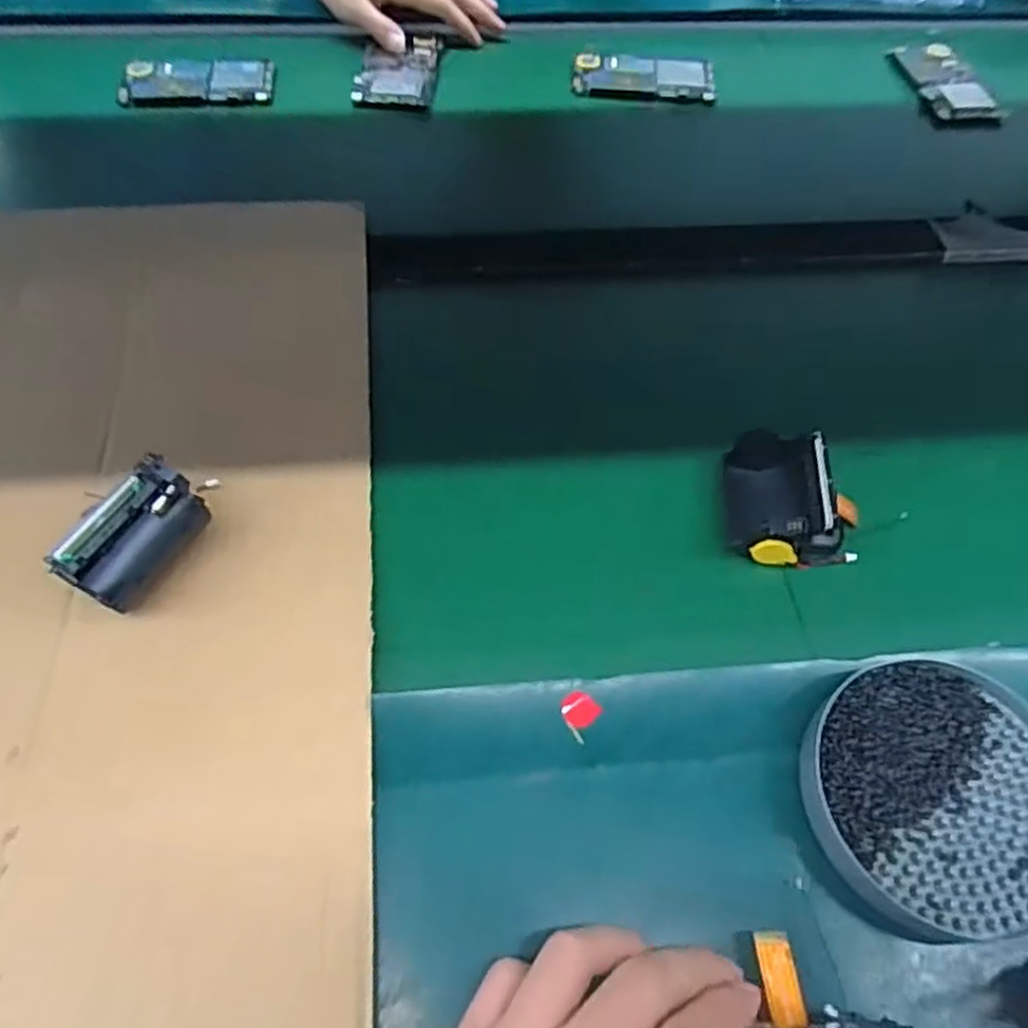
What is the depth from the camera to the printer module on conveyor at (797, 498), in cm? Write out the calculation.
Opposite edges: (768, 430), (768, 566)
Actual size across the line of sight ≈ 7.3 cm
Size in pixels = 566 - 430 = 136 px
Focal length ≈ 770 px
Depth = focal length · actual size / size in pixels = 770 · 7.3 / 136 = 41.3 cm
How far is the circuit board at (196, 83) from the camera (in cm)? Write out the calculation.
Opposite edges: (120, 84), (275, 82)
Actual size across the line of sight ≈ 12.8 cm
Size in pixels = √((275 - 120)² + (84 - 82)²) = 155 px
Depth = focal length · actual size / size in pixels = 770 · 12.8 / 155 = 63.6 cm
